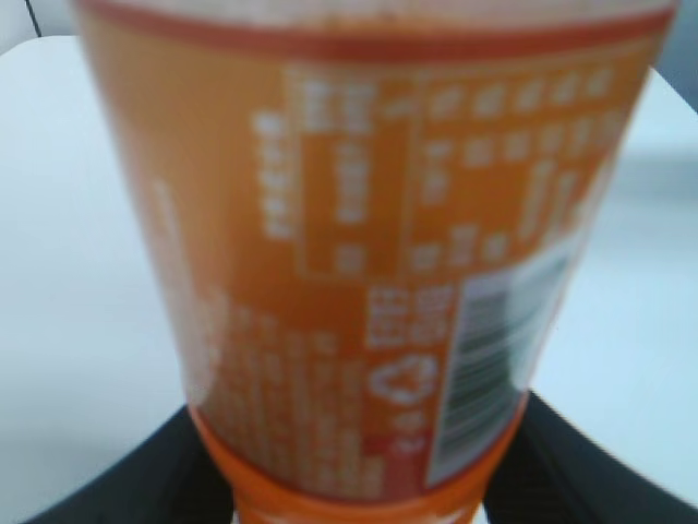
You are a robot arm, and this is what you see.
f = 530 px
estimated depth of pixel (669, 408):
0.203 metres
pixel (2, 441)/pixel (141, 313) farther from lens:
Pixel (141, 313)
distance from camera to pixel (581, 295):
0.248 metres
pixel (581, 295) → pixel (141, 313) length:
0.199 metres
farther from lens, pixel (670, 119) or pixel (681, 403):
Pixel (670, 119)
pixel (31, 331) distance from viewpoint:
0.227 metres
